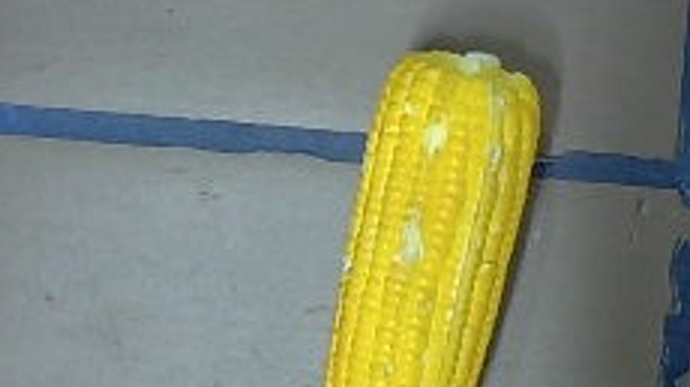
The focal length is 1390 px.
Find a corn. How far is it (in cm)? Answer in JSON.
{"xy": [454, 133], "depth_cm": 41.0}
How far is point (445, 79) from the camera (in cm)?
41.4
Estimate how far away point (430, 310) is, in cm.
41.6
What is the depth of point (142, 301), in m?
0.462
